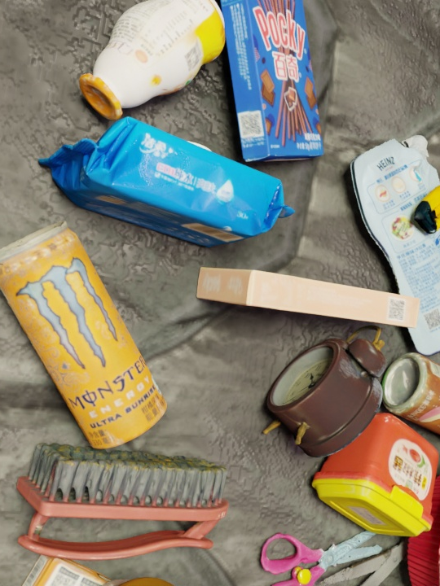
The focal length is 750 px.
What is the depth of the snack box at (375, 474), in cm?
63.1
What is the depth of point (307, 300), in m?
0.569
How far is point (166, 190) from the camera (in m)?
0.484
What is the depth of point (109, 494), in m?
0.484
